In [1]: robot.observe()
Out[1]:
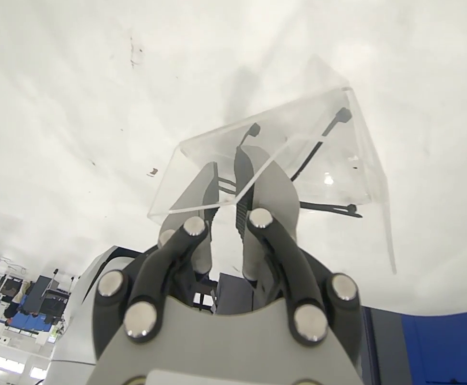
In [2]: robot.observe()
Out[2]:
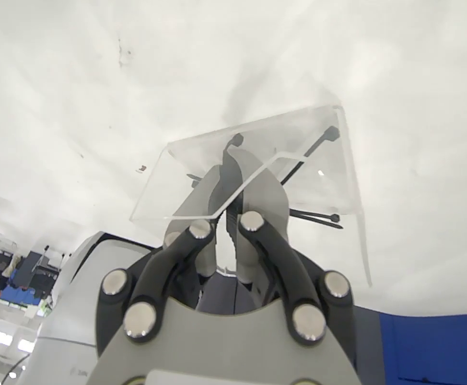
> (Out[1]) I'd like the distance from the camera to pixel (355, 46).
From where the picture was taken, pixel (355, 46) is about 7.0 cm away.
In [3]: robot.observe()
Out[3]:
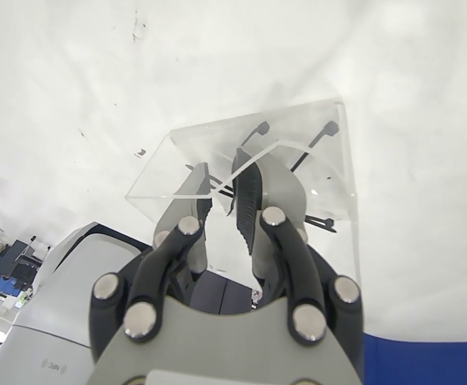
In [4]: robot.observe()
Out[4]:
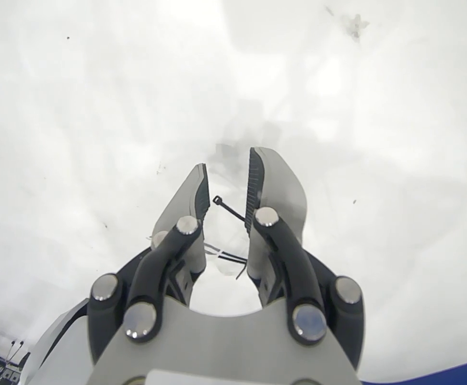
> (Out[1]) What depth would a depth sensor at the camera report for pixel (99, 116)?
From where the picture was taken, pixel (99, 116) is about 11.1 cm away.
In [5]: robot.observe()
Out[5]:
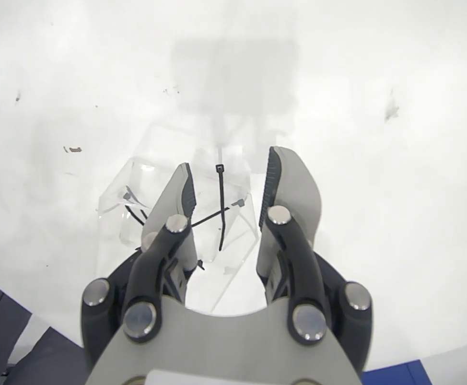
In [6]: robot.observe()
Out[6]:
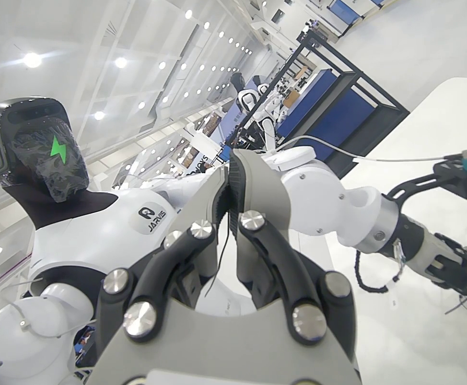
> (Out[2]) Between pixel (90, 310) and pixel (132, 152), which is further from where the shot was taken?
Of pixel (132, 152) and pixel (90, 310), the camera is farther from pixel (90, 310).
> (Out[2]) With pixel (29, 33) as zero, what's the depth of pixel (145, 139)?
Behind pixel (29, 33), at a greater camera distance, sits pixel (145, 139), by 4.8 cm.
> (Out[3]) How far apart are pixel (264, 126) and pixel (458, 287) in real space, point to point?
The estimated distance from pixel (458, 287) to pixel (264, 126) is 21.9 cm.
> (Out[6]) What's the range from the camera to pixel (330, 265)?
Pixel (330, 265) sits 65.2 cm from the camera.
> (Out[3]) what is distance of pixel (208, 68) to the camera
The estimated depth of pixel (208, 68) from the camera is 8.5 cm.
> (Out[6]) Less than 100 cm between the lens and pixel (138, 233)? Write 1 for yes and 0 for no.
1
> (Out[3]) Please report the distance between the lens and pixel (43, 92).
The distance between the lens and pixel (43, 92) is 11.8 cm.
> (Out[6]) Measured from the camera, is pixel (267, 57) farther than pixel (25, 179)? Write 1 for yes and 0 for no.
1
